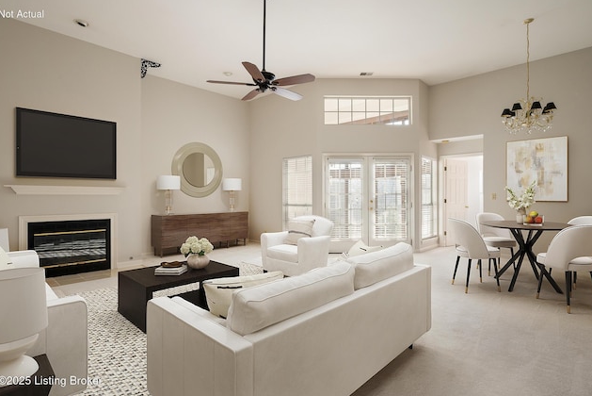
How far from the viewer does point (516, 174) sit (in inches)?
231

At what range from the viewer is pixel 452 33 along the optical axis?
15.2ft

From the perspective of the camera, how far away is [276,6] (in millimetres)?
3914

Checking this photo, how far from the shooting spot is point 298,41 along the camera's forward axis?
16.0ft

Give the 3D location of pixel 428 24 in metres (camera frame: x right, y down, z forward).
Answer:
(1.78, -2.33, 4.36)

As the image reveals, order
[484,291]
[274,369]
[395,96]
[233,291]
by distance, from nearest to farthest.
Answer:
[274,369] → [233,291] → [484,291] → [395,96]

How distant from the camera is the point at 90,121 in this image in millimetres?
4942

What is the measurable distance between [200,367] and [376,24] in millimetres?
4531

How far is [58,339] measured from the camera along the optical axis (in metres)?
1.82

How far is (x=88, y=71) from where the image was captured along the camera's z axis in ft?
16.1

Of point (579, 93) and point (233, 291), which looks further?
point (579, 93)

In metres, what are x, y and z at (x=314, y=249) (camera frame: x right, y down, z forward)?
(0.25, 0.69, 4.36)

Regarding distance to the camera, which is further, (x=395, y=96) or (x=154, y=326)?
(x=395, y=96)

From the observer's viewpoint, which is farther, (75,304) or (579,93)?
(579,93)

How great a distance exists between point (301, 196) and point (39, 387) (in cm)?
568

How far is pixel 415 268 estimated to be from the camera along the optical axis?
2.52 meters

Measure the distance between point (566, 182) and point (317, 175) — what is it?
13.7 ft

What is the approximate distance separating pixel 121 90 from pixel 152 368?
4.85m

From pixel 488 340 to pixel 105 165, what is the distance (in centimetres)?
545

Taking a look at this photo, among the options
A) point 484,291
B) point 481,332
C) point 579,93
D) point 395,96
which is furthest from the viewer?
point 395,96

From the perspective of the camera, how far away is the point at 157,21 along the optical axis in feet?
14.0

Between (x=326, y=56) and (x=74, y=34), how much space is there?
374 cm

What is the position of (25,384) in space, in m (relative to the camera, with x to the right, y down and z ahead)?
(-1.10, 0.76, 1.34)
